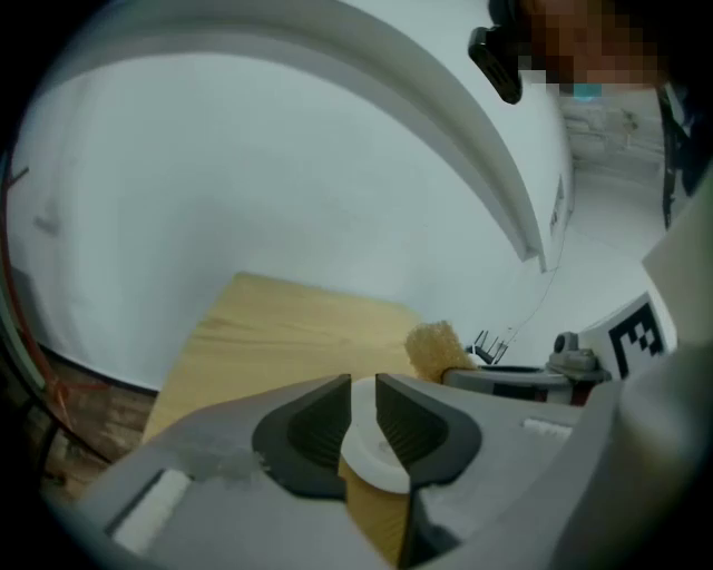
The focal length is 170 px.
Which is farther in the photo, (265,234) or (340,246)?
(340,246)

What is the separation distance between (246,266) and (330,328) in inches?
11.06

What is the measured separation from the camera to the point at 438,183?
1.667 ft

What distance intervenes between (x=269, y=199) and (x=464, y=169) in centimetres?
70.2

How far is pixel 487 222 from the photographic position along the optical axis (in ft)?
2.295

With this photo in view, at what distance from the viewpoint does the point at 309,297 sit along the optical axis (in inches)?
15.95

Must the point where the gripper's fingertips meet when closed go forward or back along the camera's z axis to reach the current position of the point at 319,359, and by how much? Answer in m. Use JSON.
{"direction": "forward", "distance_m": 0.127}

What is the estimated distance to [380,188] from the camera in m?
0.446

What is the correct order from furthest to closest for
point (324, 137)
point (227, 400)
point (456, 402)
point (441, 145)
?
1. point (441, 145)
2. point (324, 137)
3. point (227, 400)
4. point (456, 402)

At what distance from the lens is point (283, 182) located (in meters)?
0.346

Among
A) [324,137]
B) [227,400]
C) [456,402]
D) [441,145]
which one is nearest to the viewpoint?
[456,402]

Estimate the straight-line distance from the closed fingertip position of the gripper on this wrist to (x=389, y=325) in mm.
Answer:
327

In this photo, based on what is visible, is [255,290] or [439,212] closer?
[255,290]

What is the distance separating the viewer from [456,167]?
50.6 centimetres

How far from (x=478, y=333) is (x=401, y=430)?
60.78 inches

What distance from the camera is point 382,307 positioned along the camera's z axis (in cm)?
53.1

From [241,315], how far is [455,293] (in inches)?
35.03

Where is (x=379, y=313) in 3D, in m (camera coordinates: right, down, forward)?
(0.057, 0.074, 0.477)

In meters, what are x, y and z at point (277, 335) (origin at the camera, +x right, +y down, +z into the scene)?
(-0.129, 0.076, 0.246)

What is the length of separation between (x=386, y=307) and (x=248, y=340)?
41.3 cm

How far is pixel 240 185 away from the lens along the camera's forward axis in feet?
1.009

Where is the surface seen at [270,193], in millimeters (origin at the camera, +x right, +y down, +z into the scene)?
(-214, -227, 344)

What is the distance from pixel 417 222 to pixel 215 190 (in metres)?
0.589

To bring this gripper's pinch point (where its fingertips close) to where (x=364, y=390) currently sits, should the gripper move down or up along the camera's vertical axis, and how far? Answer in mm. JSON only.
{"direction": "down", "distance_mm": 79}

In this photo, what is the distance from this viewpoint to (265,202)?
348 millimetres

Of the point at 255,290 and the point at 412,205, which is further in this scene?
the point at 412,205

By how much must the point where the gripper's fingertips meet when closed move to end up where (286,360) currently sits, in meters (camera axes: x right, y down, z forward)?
(-0.107, 0.046, 0.100)
